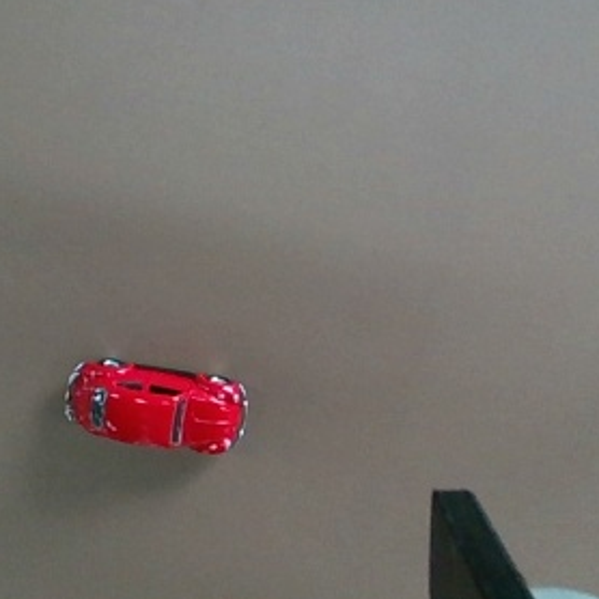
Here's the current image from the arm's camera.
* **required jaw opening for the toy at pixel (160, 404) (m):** 0.046
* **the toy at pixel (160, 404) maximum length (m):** 0.109
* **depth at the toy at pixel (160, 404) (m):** 0.501
